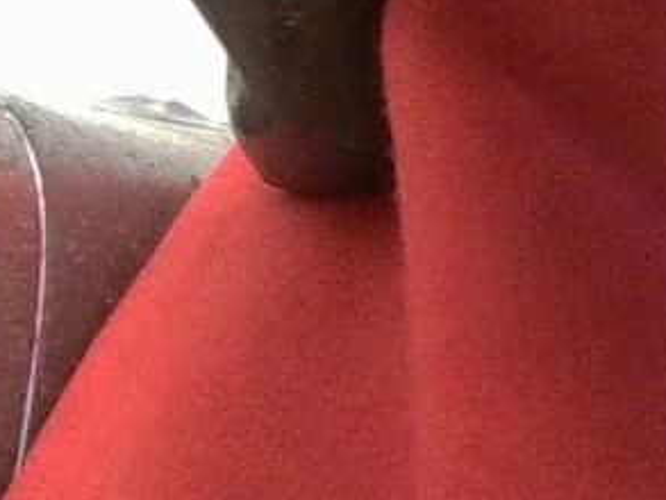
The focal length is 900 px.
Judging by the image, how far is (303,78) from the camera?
0.215 ft

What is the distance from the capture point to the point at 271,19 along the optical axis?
0.061 metres

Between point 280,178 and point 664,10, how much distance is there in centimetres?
3.9

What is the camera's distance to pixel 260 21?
0.201 feet

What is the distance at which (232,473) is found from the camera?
0.073m

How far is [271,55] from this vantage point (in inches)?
2.52

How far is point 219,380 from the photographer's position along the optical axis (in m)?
0.076

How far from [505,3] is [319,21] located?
13 millimetres

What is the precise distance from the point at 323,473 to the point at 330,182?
0.085 ft

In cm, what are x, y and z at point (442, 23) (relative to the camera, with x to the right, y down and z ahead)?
(0.7, -1.5, 5.8)

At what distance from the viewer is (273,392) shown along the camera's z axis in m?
0.074

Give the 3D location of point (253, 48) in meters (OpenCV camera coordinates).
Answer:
(-0.006, -0.014, 0.064)

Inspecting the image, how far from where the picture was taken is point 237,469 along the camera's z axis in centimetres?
7.3
